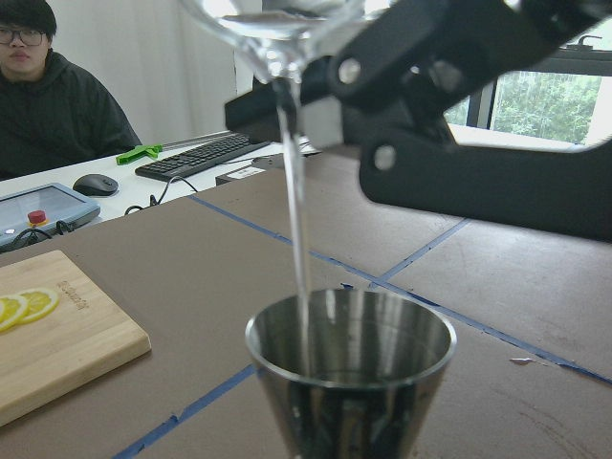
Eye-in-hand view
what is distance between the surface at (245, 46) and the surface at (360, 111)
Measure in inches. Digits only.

2.1

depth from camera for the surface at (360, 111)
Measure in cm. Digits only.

14.7

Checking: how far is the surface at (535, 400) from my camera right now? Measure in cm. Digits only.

35.2

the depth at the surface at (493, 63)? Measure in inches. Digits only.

4.9

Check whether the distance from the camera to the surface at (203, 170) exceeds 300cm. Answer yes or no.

No.

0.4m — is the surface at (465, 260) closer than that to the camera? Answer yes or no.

No.

